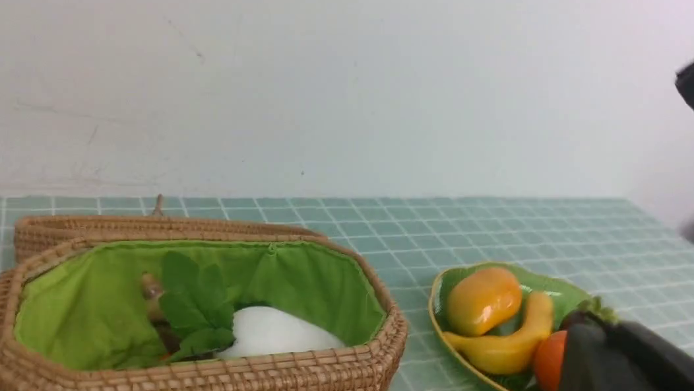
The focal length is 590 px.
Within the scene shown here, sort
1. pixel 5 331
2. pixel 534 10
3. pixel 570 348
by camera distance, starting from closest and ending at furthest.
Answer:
pixel 570 348, pixel 5 331, pixel 534 10

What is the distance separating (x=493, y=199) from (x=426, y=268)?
13.04 inches

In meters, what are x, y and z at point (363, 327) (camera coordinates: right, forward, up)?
(0.013, 0.461, -0.103)

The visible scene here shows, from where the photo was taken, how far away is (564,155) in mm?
1049

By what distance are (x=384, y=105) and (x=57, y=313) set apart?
533 millimetres

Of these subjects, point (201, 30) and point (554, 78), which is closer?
point (201, 30)

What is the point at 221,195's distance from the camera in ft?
2.646

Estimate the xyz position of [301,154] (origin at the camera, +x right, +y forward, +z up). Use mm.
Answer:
(-63, 834, 56)

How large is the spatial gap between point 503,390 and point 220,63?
47.4 centimetres

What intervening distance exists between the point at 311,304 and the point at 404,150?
0.444 metres

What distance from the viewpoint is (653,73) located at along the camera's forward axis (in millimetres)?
1026

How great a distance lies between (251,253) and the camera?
50.1cm

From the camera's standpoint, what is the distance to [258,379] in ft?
1.218

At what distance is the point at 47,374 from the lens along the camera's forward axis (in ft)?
1.066

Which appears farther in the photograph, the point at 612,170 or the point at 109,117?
the point at 612,170

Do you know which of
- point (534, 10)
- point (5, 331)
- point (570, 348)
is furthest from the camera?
point (534, 10)

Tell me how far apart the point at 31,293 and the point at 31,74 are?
312mm

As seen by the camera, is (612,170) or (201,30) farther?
(612,170)

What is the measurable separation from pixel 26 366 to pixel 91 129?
0.412 metres

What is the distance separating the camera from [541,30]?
35.08 inches

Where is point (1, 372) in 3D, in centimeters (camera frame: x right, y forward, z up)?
(-18.3, 32.3, -9.4)

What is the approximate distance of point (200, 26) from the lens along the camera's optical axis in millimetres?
672

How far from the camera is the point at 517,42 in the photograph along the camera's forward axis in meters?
0.886
